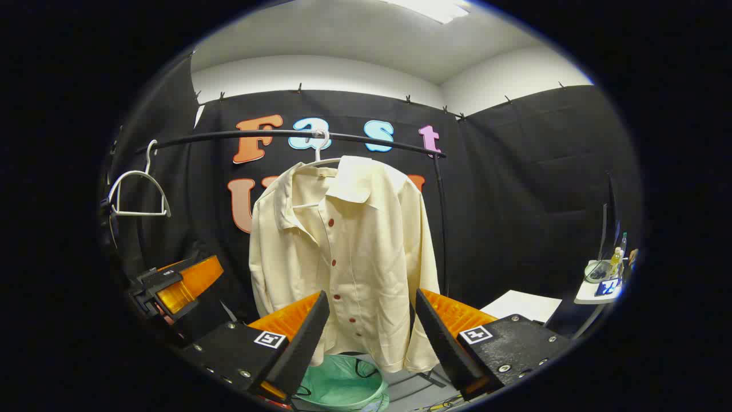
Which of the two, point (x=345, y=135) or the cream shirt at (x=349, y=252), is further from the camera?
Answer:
point (x=345, y=135)
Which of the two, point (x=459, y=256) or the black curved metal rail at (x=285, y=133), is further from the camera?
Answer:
point (x=459, y=256)
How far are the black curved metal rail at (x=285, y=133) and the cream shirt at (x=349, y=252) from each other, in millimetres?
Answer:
about 344 millimetres
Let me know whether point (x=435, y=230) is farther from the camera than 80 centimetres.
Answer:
yes
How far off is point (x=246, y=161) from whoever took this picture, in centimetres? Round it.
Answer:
about 79 centimetres
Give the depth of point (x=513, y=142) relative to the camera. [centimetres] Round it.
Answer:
about 99 centimetres
